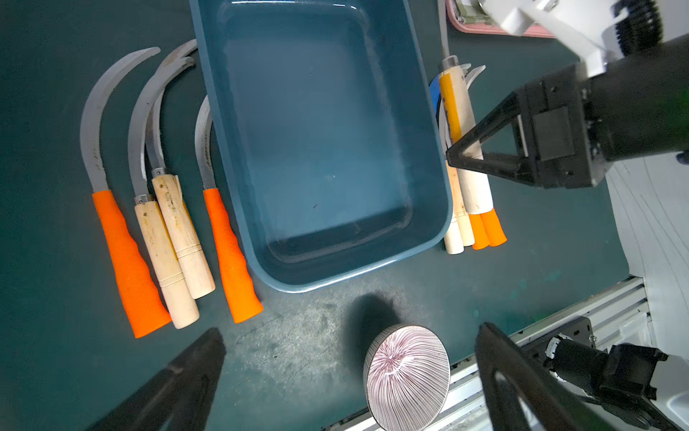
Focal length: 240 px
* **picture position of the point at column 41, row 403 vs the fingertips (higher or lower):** lower
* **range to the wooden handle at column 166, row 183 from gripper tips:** 25.8 centimetres
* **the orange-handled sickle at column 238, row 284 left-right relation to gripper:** left
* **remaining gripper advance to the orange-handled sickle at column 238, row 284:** 14.5 centimetres
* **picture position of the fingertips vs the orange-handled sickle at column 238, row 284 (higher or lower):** lower
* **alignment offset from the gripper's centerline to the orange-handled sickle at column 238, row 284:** 11.7 centimetres to the left / 10.5 centimetres down
